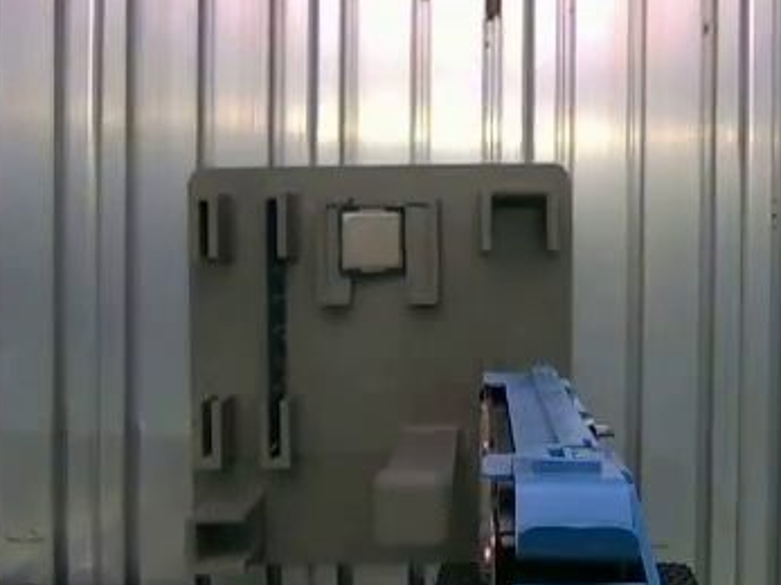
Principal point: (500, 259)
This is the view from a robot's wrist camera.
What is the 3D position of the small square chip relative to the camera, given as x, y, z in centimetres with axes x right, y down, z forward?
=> (-6.9, -0.9, 48.0)
